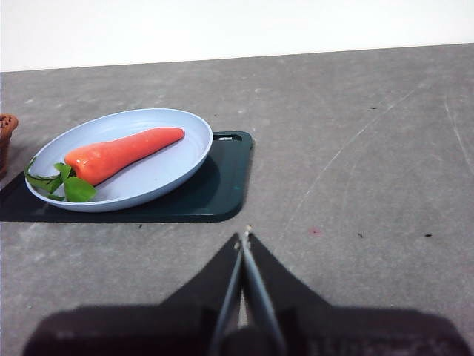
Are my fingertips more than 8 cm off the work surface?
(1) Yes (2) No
1
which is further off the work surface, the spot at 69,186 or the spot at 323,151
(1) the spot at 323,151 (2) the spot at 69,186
2
